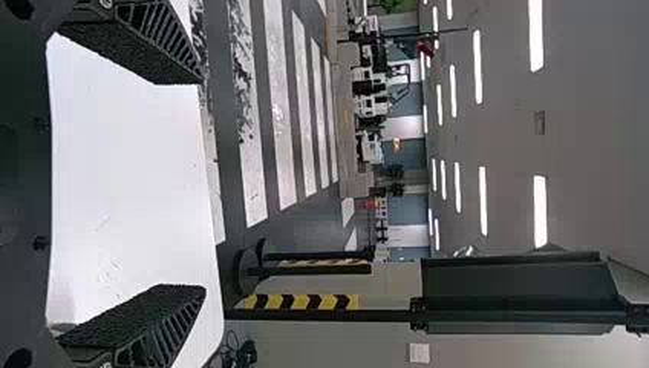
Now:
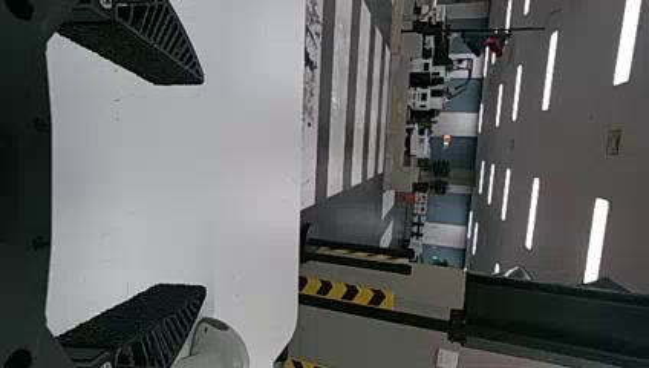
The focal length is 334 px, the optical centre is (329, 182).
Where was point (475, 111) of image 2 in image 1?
[419, 113]
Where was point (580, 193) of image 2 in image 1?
[520, 173]
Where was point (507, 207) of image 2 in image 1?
[460, 199]
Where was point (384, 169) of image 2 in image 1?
[339, 177]
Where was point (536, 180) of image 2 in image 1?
[481, 168]
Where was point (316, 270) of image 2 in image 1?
[276, 285]
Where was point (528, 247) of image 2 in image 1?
[484, 233]
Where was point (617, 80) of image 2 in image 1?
[534, 67]
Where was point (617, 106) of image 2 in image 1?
[538, 90]
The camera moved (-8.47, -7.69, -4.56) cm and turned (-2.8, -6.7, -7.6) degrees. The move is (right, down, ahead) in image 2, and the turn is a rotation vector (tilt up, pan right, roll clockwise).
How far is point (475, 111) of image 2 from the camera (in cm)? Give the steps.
In image 1: (419, 113)
Lens distortion: small
Corrected for the turn = (419, 113) rotated by (2.8, 6.7, 7.6) degrees = (474, 108)
Shift in y = 108 - 111 = -3 px, too small to triangulate
Estimated depth ≈ 1124.0 cm
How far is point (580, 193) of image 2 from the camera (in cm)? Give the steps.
In image 1: (520, 173)
Lens distortion: small
Corrected for the turn = (520, 173) rotated by (2.8, 6.7, 7.6) degrees = (576, 185)
Shift in y = 185 - 193 = -8 px, too small to triangulate
Estimated depth ≈ 394.6 cm
